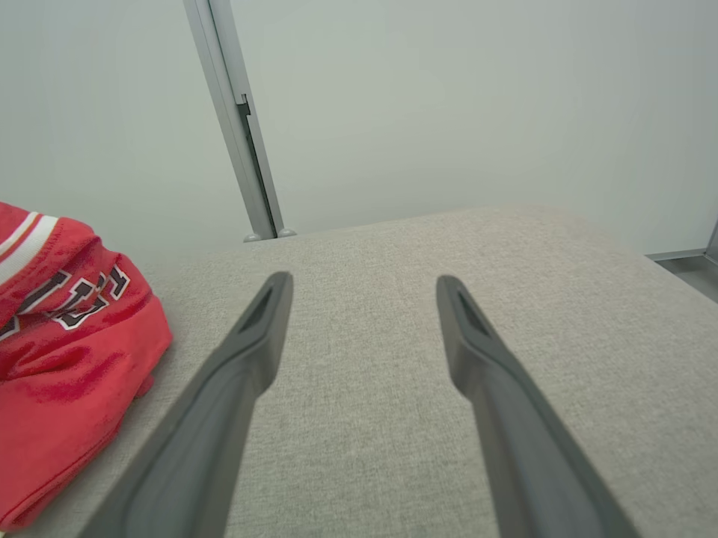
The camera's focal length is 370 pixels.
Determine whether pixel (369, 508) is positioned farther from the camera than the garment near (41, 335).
no
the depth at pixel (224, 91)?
60.7 cm
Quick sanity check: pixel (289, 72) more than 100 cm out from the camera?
no
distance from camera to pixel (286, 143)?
65.2 cm
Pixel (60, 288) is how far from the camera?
23.5 cm
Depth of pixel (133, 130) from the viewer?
62.5 cm
